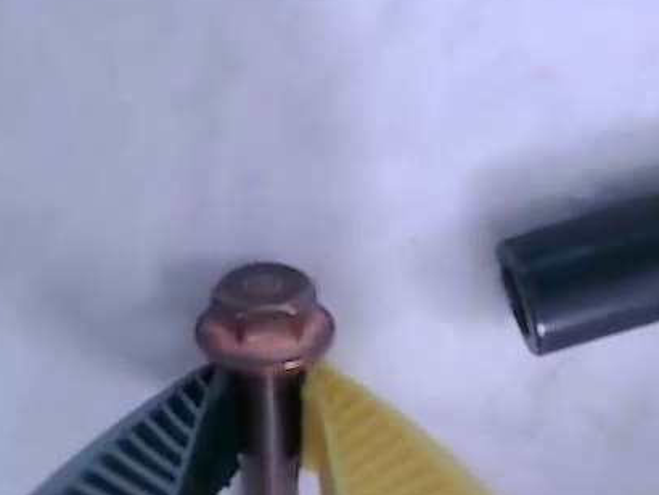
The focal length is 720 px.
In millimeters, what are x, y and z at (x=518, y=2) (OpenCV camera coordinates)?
(27, -34, 102)

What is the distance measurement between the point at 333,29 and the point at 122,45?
0.030 meters

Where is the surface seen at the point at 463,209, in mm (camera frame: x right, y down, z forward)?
(21, -6, 113)

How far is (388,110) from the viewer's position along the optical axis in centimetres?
10.7

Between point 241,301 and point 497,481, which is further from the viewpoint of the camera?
point 497,481

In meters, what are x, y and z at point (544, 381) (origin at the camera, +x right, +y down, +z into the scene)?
(0.036, 0.023, 0.126)

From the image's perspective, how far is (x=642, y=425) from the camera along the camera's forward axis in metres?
0.131

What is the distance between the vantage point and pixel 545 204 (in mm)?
114

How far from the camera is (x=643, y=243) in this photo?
10.2 centimetres

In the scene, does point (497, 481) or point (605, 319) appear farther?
point (497, 481)

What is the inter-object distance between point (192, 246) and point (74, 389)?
1.29 inches

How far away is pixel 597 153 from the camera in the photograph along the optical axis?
4.38 inches

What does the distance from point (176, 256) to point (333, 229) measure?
0.025 m

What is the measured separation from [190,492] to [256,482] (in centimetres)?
2.8

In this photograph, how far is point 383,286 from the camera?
0.117 metres

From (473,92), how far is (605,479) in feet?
0.249

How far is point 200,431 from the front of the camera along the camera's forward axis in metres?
0.099

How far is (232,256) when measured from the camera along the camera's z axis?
0.114 metres

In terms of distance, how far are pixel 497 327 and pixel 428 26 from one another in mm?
50

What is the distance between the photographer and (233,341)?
0.347ft
